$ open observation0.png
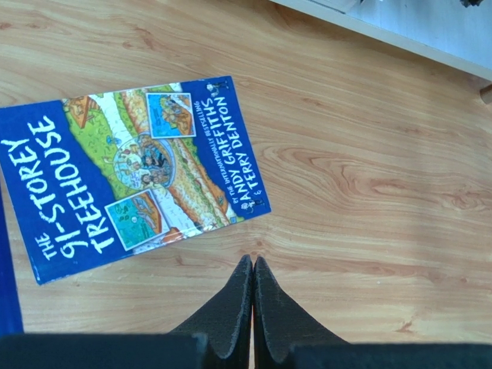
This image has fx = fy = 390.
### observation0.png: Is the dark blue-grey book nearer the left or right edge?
left

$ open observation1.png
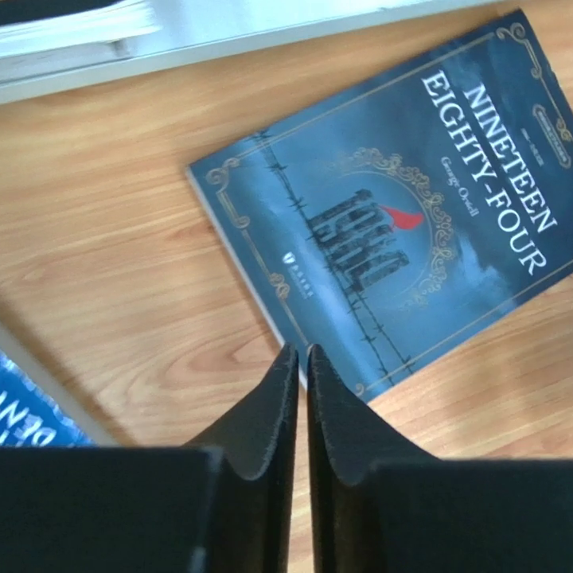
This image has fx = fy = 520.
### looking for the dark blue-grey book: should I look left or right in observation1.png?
right

